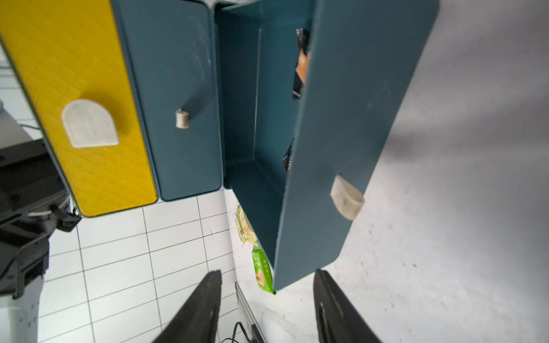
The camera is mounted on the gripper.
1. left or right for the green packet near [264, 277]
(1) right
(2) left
(2) left
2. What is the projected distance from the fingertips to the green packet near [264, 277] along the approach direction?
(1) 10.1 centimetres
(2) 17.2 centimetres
(2) 17.2 centimetres
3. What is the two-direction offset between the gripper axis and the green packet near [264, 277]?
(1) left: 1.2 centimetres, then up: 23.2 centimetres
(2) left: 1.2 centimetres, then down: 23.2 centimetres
(2) left: 1.2 centimetres, then down: 23.2 centimetres
